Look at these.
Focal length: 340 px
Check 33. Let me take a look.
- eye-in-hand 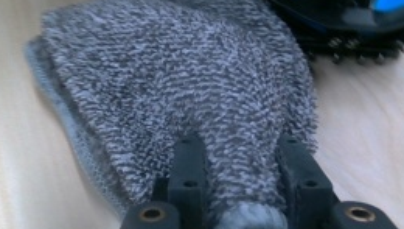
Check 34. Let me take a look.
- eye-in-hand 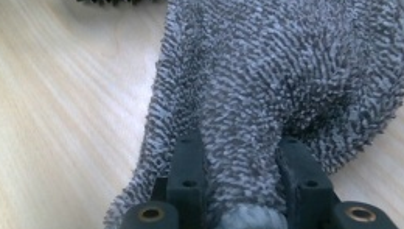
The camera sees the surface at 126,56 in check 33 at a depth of 111 millimetres.
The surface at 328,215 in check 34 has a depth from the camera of 69 millimetres.
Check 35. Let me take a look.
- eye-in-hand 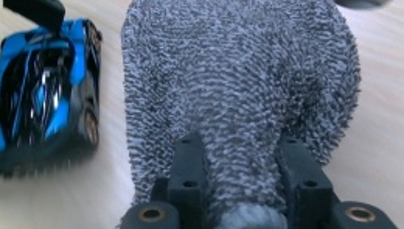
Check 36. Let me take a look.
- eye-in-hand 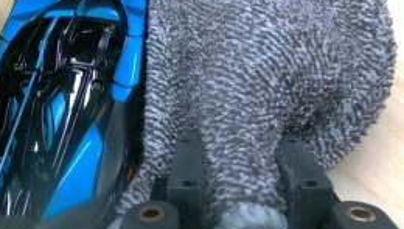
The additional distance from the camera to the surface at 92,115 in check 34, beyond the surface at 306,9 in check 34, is 49 millimetres.
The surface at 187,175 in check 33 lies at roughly 74 millimetres from the camera.
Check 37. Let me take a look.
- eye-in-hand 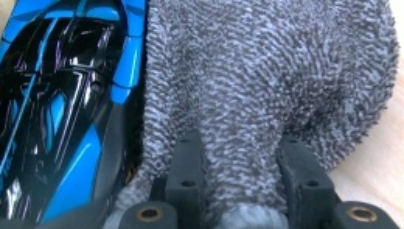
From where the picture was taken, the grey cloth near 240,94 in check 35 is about 88 millimetres away.
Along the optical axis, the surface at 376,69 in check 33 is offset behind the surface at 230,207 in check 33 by 79 millimetres.
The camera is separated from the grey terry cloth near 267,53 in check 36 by 88 millimetres.
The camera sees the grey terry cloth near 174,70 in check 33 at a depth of 104 millimetres.
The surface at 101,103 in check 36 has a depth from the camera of 114 millimetres.
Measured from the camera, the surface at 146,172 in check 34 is 90 millimetres away.
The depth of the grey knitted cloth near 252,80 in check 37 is 85 millimetres.
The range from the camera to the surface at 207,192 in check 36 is 74 millimetres.
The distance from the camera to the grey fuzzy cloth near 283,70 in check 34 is 88 millimetres.
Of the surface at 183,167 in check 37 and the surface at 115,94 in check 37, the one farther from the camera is the surface at 115,94 in check 37.
